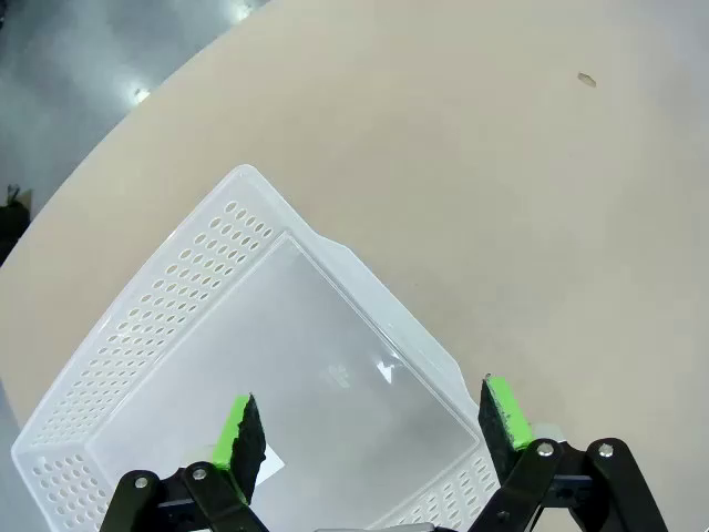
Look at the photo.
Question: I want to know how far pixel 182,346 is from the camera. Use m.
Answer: Pixel 182,346 sits about 0.263 m away.

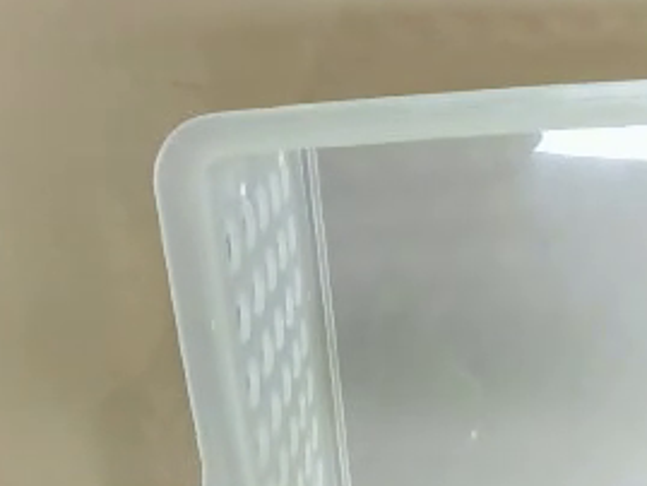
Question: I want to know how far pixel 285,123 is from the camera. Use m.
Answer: Pixel 285,123 sits about 0.117 m away.

